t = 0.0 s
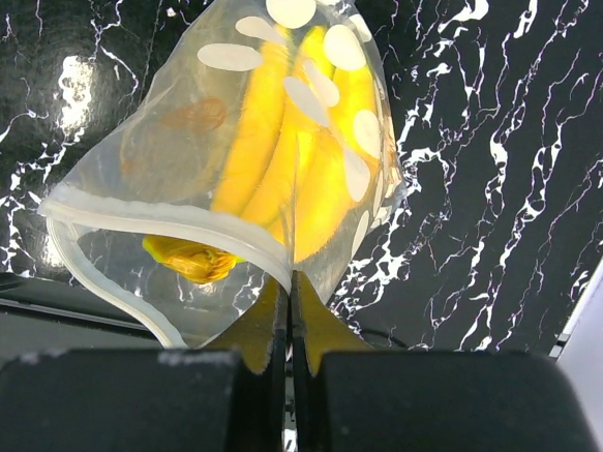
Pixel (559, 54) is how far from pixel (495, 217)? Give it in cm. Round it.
16
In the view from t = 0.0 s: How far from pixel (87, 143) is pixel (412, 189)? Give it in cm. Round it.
30
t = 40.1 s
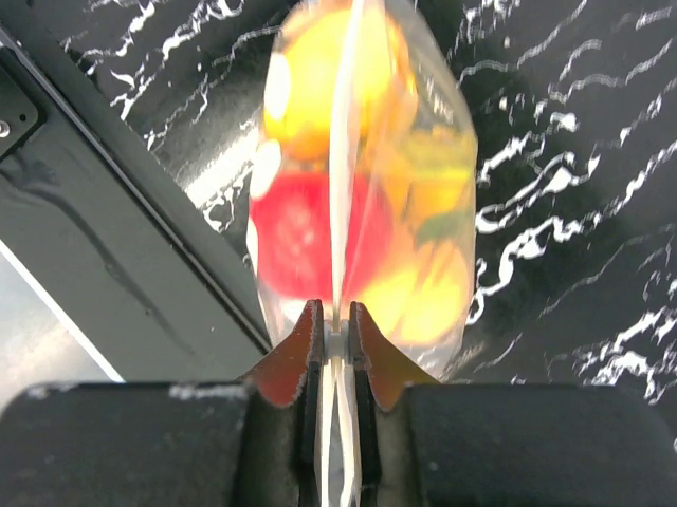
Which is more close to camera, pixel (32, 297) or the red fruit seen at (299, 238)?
red fruit seen at (299, 238)
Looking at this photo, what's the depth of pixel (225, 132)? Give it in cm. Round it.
36
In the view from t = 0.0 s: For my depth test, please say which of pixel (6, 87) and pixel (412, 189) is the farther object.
pixel (412, 189)
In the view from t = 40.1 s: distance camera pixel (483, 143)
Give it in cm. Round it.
34
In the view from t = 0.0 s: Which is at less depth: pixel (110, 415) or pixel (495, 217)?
pixel (110, 415)
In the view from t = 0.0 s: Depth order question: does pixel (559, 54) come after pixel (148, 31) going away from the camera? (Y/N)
Y
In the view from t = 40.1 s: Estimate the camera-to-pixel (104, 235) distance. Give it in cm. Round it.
37
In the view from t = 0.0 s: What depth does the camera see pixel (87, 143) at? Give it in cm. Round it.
34
